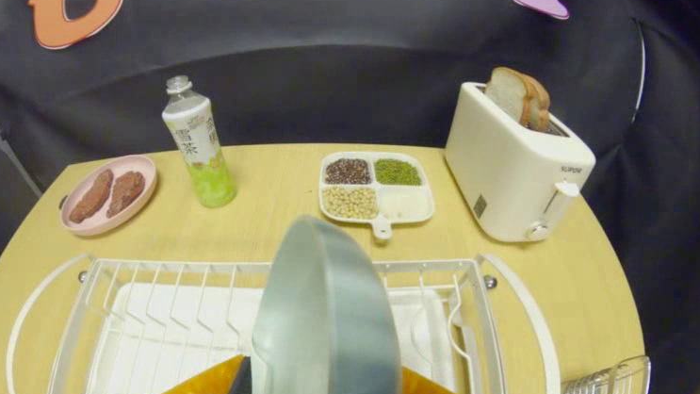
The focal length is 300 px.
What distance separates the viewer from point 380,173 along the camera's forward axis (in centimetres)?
49.4

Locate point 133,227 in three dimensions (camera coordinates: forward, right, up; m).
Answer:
(0.383, -0.333, -0.042)

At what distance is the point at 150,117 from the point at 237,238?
1.384ft

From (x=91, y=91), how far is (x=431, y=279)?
774 mm

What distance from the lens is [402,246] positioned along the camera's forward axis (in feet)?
1.257

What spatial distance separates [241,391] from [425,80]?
1.991 feet

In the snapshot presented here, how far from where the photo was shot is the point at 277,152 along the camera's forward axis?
21.79 inches

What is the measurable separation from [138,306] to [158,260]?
0.086 meters

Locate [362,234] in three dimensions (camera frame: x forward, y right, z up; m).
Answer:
(0.396, 0.016, -0.055)

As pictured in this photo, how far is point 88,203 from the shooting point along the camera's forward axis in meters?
0.400

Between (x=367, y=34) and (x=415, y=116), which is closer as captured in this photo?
(x=367, y=34)

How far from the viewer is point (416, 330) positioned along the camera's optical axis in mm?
277

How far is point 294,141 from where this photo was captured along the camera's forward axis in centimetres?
62.5

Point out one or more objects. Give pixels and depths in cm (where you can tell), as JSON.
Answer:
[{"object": "white wire dish rack", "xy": [137, 309]}, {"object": "white toaster", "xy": [516, 164], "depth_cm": 31.2}, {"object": "wooden table", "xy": [590, 282]}, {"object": "green drink bottle", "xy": [199, 146], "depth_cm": 34.5}, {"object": "grey-blue plate", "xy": [323, 376]}]

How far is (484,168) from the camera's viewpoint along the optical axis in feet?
1.258

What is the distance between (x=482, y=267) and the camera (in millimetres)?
362

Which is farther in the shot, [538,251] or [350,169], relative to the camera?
[350,169]
